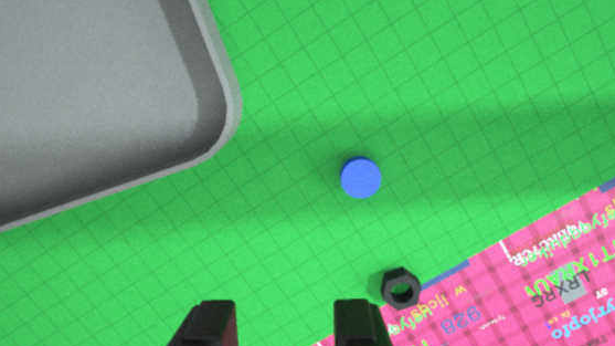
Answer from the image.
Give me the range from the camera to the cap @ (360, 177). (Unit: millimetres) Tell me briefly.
283 mm, roughly.
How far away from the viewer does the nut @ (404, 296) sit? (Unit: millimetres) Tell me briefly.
Looks like 311 mm.
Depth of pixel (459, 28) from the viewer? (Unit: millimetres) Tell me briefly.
The camera is 271 mm from pixel (459, 28).
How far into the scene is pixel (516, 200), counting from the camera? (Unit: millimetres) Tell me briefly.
Looks like 297 mm.
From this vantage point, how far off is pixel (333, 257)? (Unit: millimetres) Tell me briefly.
311 mm from the camera.
